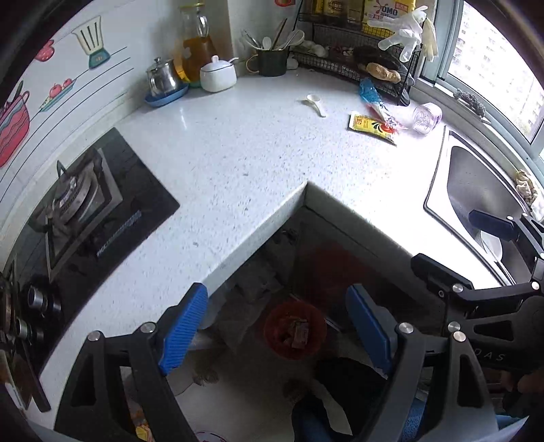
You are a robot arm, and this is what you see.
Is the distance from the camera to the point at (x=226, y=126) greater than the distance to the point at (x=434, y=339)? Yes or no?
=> Yes
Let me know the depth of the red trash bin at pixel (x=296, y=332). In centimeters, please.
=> 75.0
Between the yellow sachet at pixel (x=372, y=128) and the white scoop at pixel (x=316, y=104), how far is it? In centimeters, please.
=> 12.0
